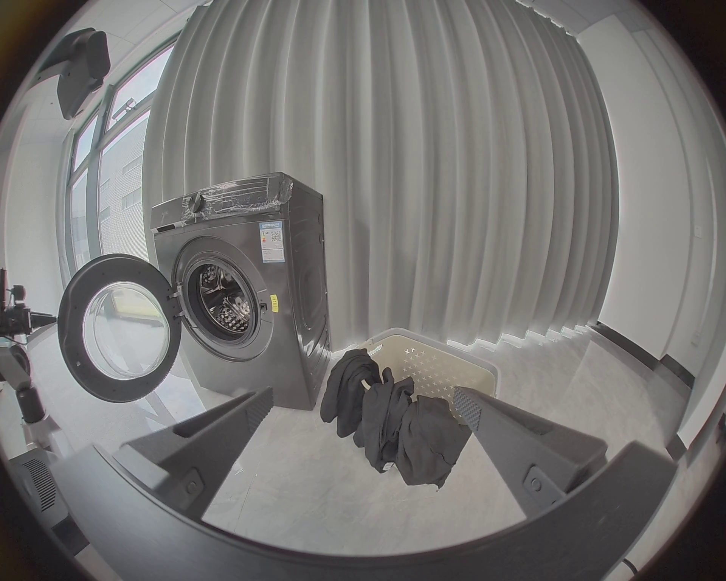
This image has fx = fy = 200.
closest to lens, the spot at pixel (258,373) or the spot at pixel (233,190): the spot at pixel (233,190)
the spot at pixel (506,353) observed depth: 100.5 centimeters
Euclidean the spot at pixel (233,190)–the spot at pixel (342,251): 57.0 centimeters
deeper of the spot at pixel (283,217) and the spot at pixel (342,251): the spot at pixel (342,251)
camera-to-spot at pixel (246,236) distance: 48.5 centimeters
